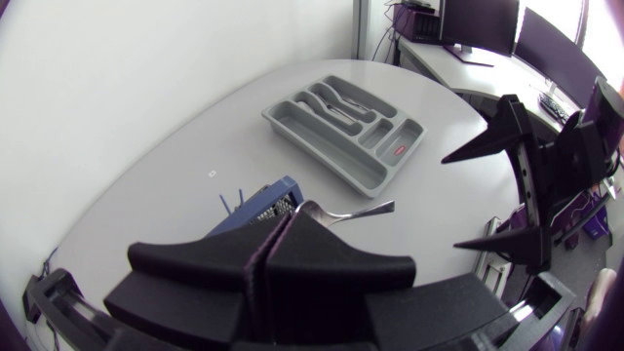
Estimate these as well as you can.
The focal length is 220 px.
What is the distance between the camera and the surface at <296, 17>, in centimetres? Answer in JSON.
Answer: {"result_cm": 80}
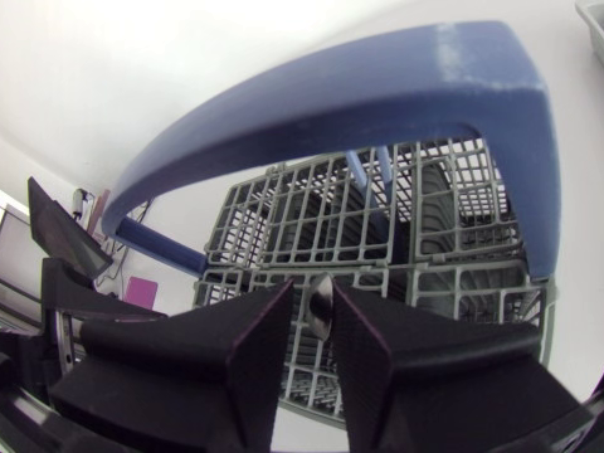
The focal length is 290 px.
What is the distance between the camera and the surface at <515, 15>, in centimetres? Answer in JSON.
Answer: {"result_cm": 23}
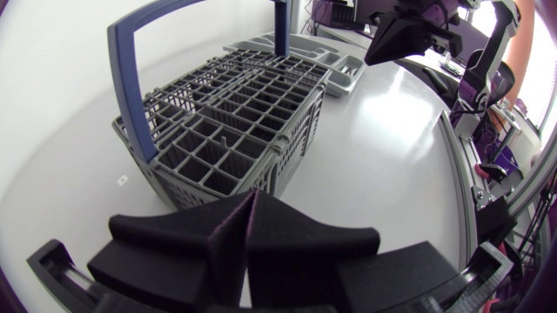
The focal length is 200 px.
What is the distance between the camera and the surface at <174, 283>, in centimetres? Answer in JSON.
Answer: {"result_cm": 3}
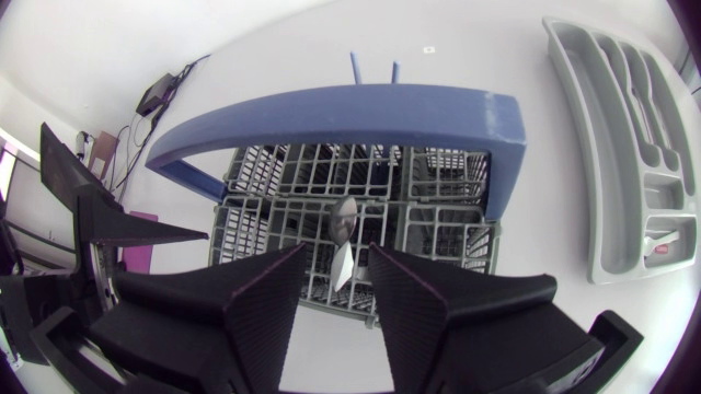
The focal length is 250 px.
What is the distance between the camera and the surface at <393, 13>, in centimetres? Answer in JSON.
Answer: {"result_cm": 40}
